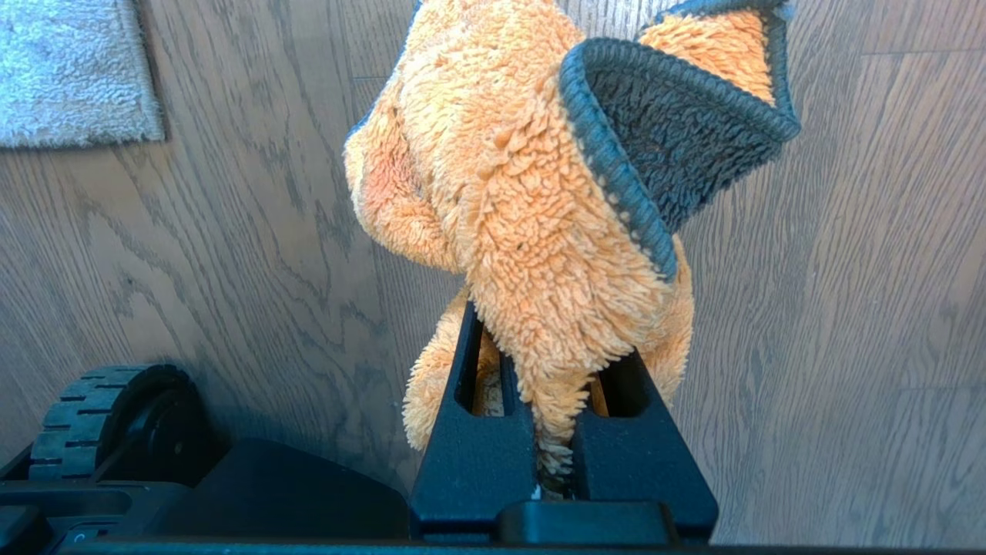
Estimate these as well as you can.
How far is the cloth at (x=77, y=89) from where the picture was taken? 35.9 centimetres
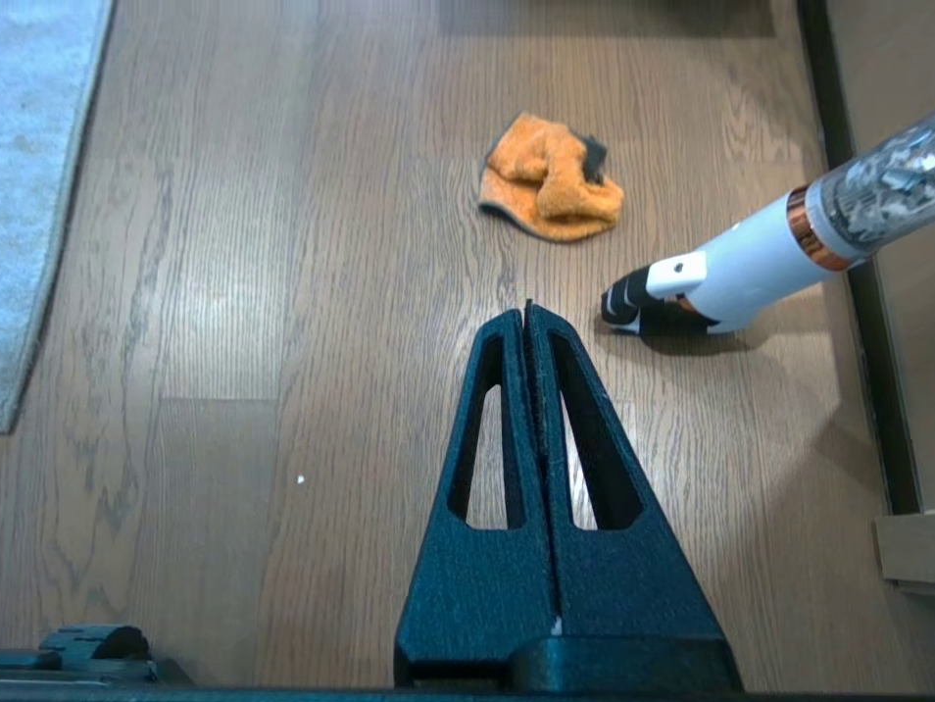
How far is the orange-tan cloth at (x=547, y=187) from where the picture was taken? 71.0 centimetres
